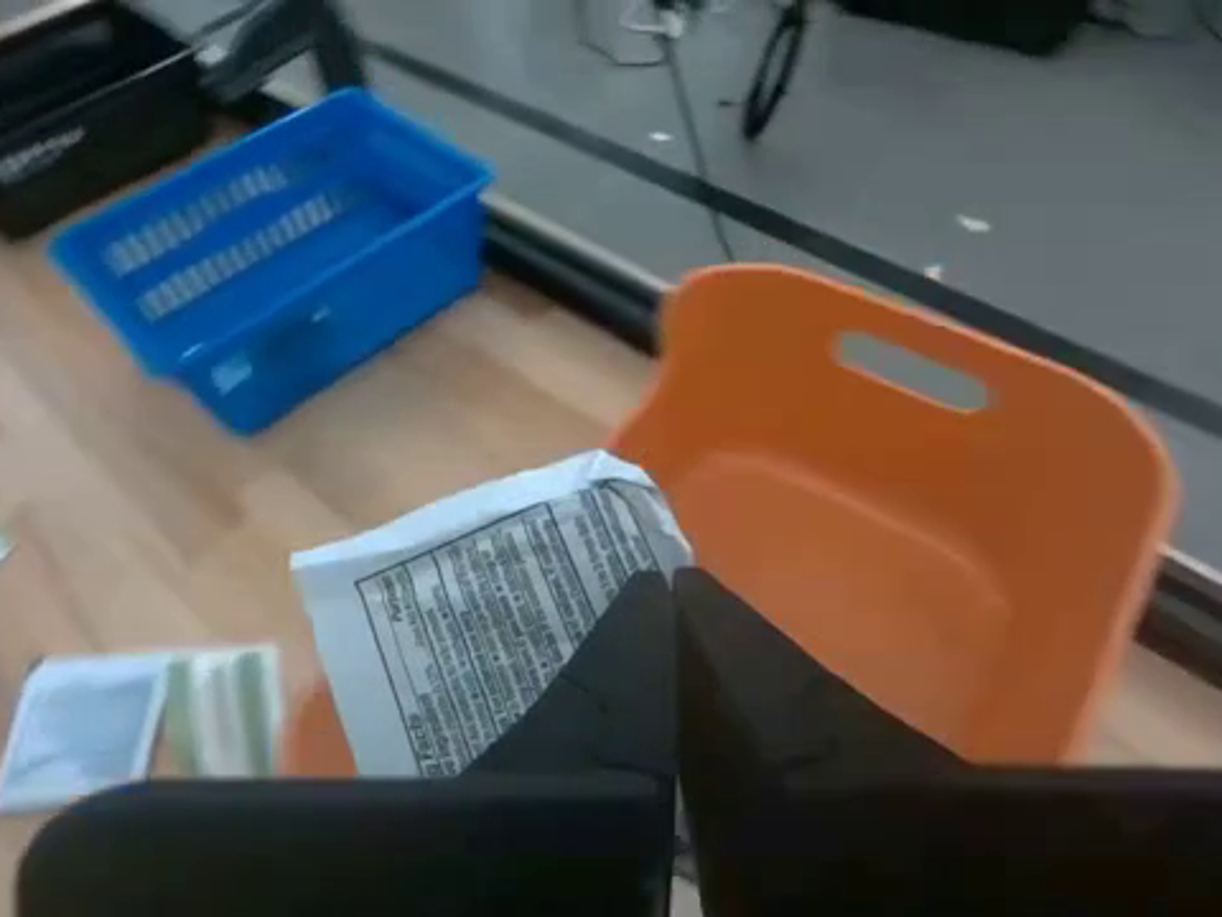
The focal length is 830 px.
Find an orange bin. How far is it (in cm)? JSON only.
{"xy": [905, 536], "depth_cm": 27.5}
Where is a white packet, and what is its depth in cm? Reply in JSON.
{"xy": [490, 612], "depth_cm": 11.2}
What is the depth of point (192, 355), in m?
0.29
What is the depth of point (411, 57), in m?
2.25
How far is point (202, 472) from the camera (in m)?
0.33
